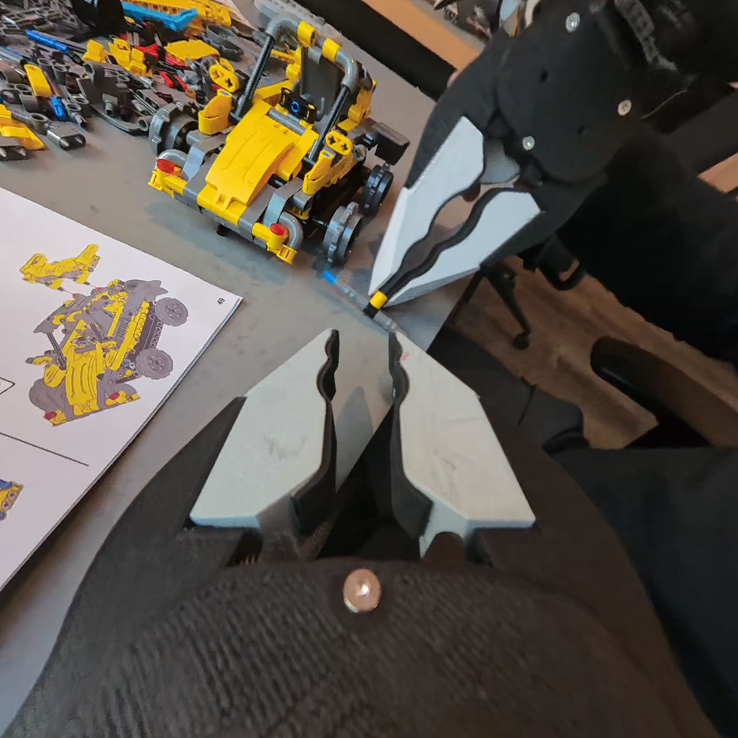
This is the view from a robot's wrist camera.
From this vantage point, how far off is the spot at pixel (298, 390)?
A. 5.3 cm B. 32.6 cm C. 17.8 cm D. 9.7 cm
D
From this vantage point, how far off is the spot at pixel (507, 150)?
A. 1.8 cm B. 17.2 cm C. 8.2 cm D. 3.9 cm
B
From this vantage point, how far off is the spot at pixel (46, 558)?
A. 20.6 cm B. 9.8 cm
B
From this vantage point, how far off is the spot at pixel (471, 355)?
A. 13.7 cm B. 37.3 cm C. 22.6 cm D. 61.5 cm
B
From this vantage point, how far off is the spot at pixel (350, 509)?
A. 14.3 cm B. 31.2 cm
A
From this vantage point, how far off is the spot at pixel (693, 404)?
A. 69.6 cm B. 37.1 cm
B
